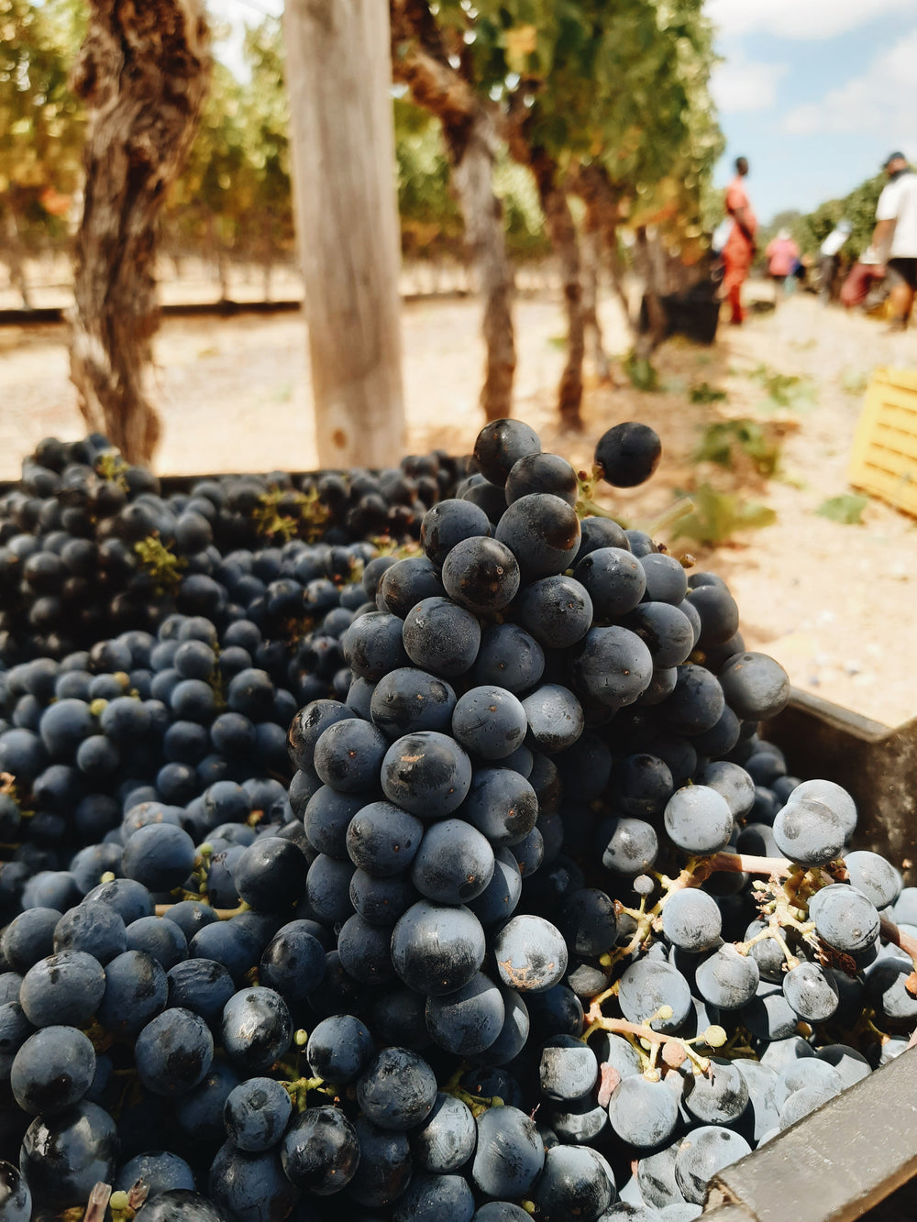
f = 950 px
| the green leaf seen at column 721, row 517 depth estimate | 114.5 centimeters. |
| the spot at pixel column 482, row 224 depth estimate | 118.7 centimeters. |
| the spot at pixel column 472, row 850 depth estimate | 37.1 centimeters. |
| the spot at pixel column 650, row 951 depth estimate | 40.9 centimeters. |
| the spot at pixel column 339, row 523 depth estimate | 57.7 centimeters. |
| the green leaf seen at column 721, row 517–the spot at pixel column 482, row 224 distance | 46.8 centimeters. |
